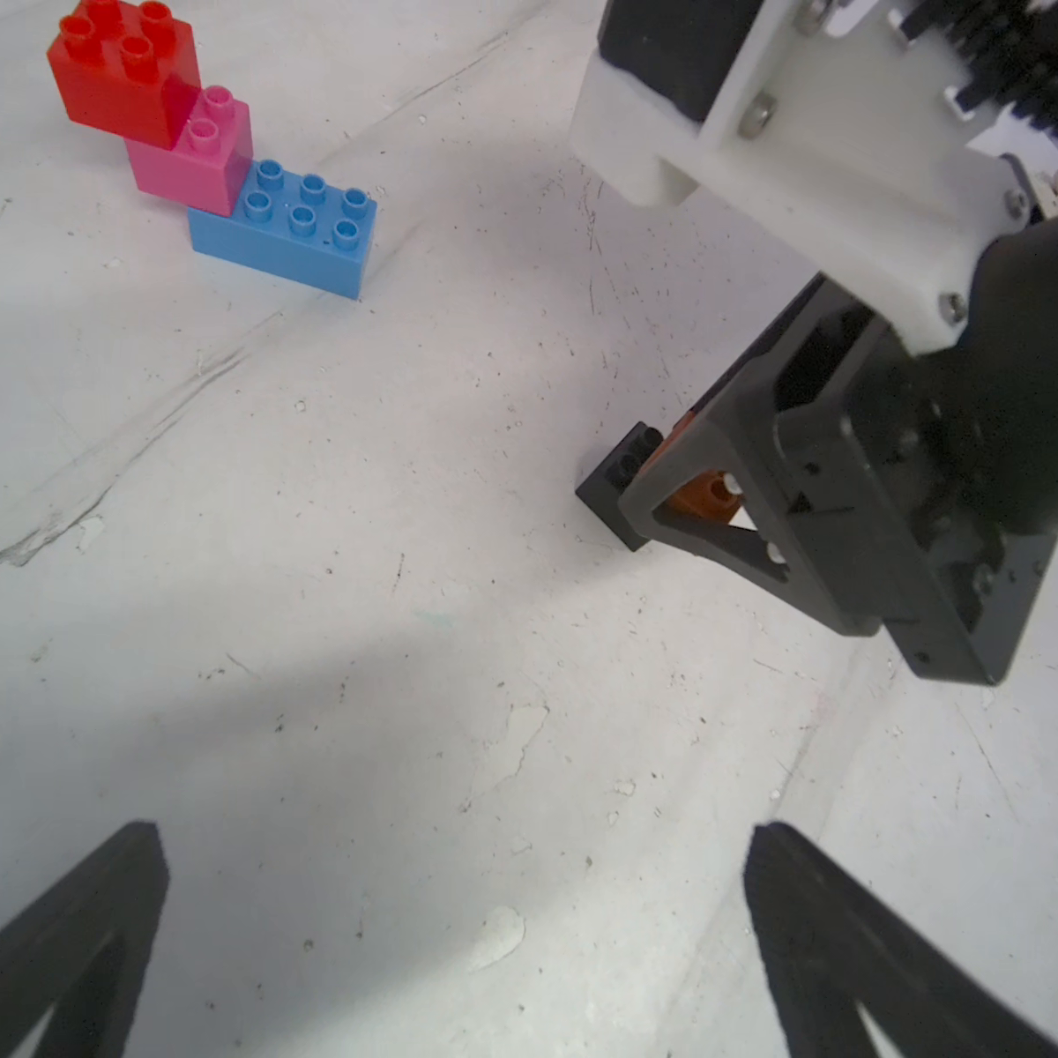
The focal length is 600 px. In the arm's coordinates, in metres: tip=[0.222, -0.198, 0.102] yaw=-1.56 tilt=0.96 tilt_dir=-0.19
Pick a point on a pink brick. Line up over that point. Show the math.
Pink brick: at (197, 174)
Where the gripper would land: (386, 850)
Gap right in the picture ≈ -0.078 m
Gap up in the picture ≈ 0.188 m
Picture right, in the arm's axes = (cos(yaw), sin(yaw)) = (cos(-1.56), sin(-1.56)) = (0.011, -1.000)
Picture up, in the arm's axes = (-sin(yaw), cos(yaw)) = (1.000, 0.011)
Move = gap right × picture right + gap up × picture up = -0.078 × (0.011, -1.000) + 0.188 × (1.000, 0.011) = (0.187, 0.080) m
New position = tip + move = (0.222, -0.198) + (0.187, 0.080) = (0.409, -0.118) m
Length of the move = √(0.187² + 0.080²) = 0.203 m
Already lined up (within 0.02 m)? 0.203 ≥ 0.02, so no
